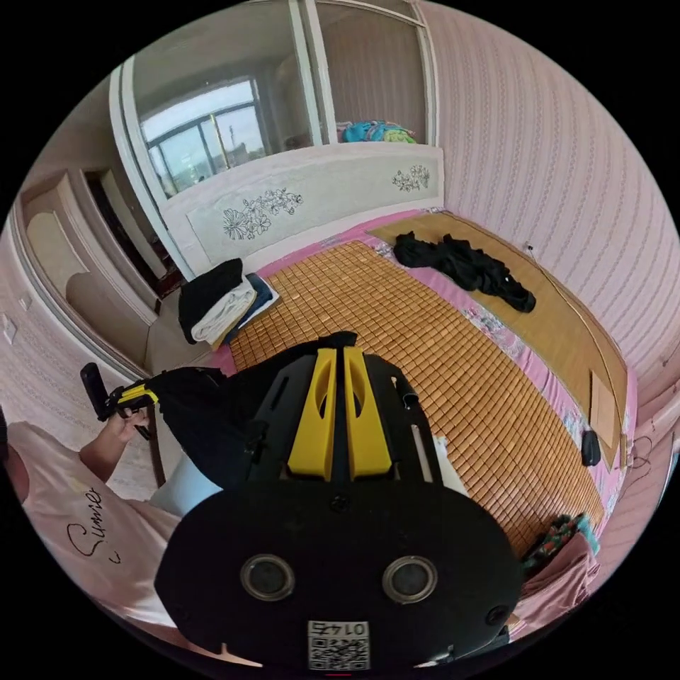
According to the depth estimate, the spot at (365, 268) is 898 mm from the camera.
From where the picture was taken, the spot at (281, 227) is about 908 mm away.
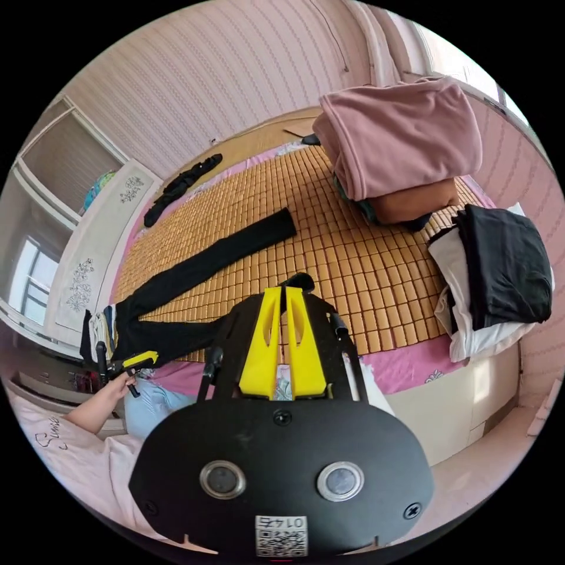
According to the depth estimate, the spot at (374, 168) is 200 mm from the camera.
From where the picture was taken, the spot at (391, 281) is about 282 mm away.
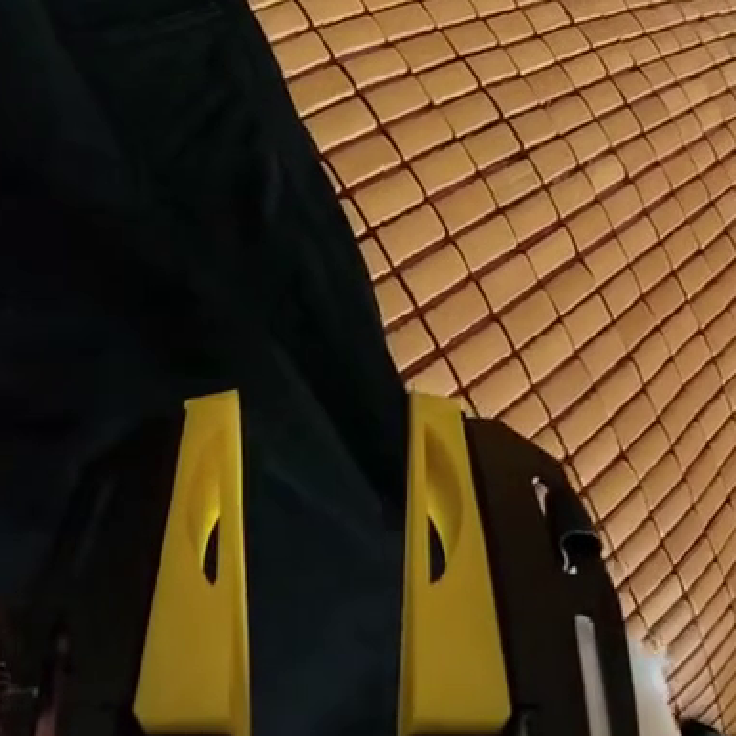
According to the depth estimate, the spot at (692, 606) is 346 mm from the camera.
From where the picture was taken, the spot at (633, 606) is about 329 mm away.
